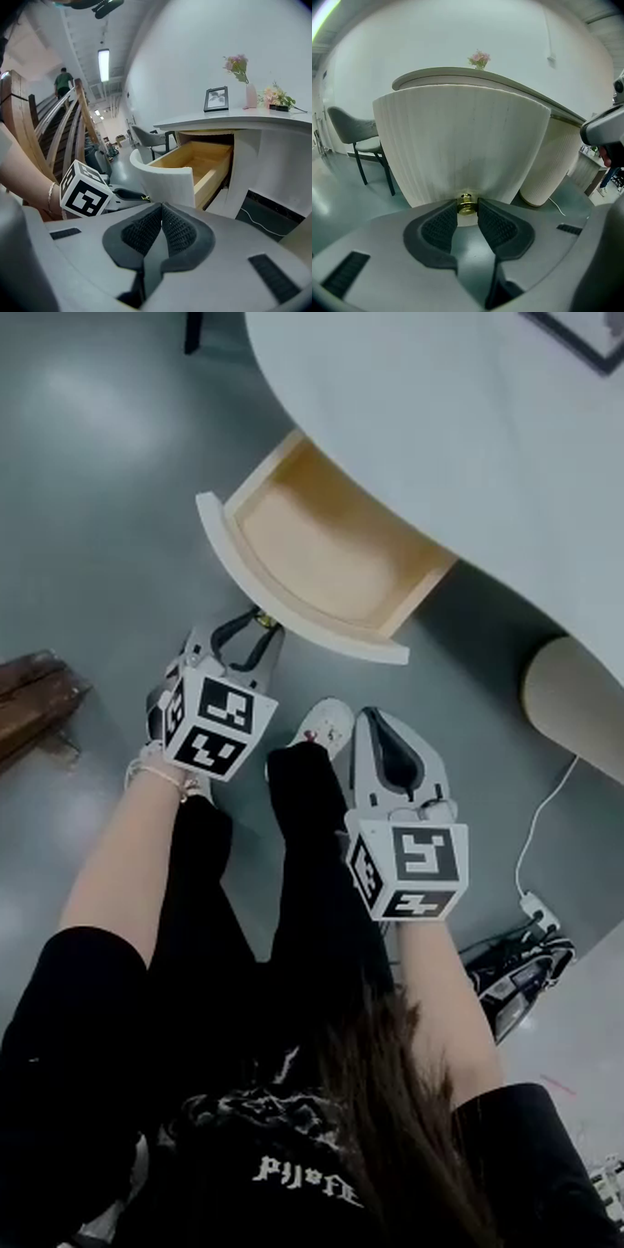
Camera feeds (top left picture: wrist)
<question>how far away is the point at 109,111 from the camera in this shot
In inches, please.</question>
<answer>The point at 109,111 is at a depth of 169.8 inches.</answer>
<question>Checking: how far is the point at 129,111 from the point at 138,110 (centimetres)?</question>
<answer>A straight line from the point at 129,111 to the point at 138,110 would be 104.6 centimetres long.</answer>
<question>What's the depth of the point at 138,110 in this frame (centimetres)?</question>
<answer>Along the camera's viewing axis, the point at 138,110 is 243.0 centimetres out.</answer>
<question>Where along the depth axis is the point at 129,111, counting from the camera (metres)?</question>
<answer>Measured from the camera, the point at 129,111 is 3.260 metres away.</answer>
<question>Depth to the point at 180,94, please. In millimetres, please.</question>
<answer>The point at 180,94 sits 930 millimetres from the camera.</answer>
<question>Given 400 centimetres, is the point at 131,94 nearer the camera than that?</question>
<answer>Yes</answer>
